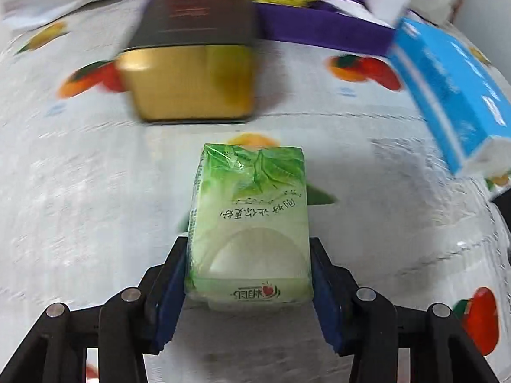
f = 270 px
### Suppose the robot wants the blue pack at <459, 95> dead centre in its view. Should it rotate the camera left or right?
Right

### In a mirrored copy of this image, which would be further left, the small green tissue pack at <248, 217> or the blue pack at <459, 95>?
The blue pack

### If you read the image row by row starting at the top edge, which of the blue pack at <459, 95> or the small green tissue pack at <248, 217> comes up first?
The blue pack

